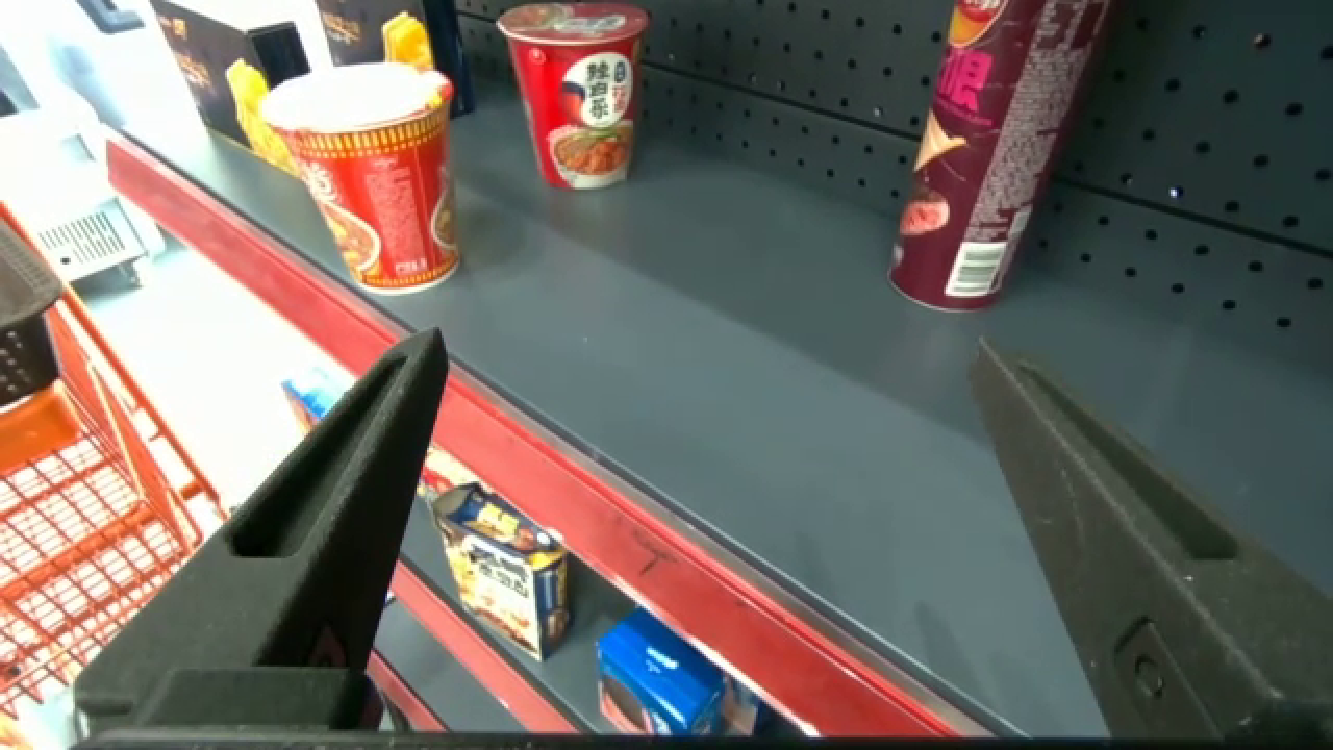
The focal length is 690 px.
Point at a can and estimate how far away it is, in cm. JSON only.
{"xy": [359, 115], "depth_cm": 36.6}
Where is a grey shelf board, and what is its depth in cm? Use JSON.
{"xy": [669, 305], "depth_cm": 43.8}
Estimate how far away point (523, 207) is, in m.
0.53
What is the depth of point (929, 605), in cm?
29.0
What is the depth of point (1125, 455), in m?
0.10
